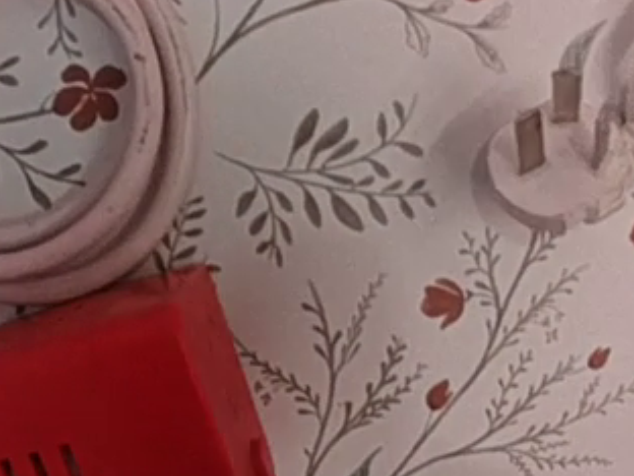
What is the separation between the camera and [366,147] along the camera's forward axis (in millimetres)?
172

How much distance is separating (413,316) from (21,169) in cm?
10.8

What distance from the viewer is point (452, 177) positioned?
174 mm

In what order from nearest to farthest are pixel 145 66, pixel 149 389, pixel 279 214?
1. pixel 149 389
2. pixel 145 66
3. pixel 279 214

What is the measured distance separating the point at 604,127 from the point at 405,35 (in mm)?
55

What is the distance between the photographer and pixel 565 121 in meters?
0.175

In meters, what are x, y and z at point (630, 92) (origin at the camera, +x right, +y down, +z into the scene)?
(0.081, -0.036, 0.163)

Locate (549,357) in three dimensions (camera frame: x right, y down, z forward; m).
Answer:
(0.064, 0.032, 0.181)

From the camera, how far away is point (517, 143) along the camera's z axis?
16.0cm

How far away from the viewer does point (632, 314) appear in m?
0.181

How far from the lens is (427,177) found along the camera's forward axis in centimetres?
17.3

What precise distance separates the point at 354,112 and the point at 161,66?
0.160 feet

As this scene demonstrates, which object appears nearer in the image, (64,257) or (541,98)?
(64,257)

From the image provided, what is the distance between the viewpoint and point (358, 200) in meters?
0.173

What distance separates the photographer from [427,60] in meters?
0.170

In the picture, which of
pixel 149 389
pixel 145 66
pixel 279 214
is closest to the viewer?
pixel 149 389

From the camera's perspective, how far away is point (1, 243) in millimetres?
160

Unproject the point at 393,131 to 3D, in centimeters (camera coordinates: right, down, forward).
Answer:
(1.9, -2.6, 17.2)

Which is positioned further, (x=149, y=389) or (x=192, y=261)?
(x=192, y=261)

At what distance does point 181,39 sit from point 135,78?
0.060 ft

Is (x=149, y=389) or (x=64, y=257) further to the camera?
(x=64, y=257)
